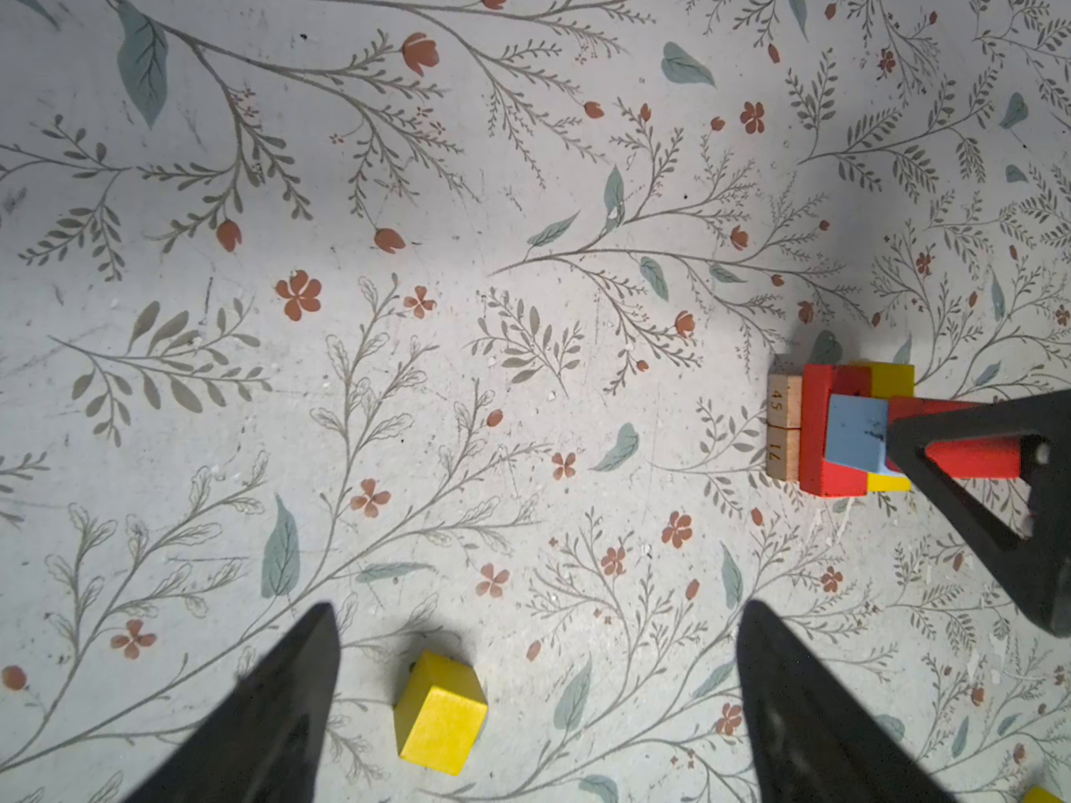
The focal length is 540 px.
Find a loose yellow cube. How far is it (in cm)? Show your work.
Location: (442, 713)
Opposite edges: (400, 698), (481, 730)
Span in pixels = √((481 − 400)² + (730 − 698)²) = 87 px
Real span ≈ 3.3 cm
Depth = focal length × real span / span in pixels = 540 × 3.3 / 87 = 20.5 cm
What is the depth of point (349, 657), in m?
0.21
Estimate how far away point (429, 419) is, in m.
0.22
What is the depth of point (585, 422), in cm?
24.5
